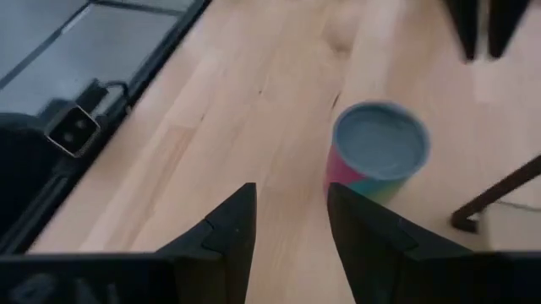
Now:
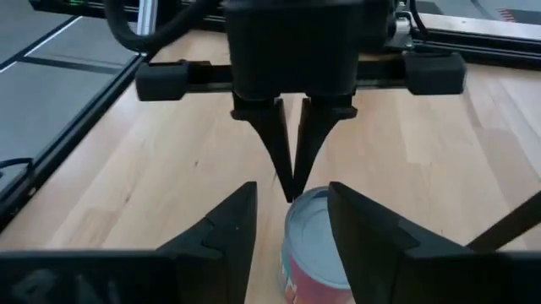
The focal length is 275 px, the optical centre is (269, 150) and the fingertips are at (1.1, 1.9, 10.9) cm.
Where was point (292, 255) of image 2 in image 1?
[342, 159]
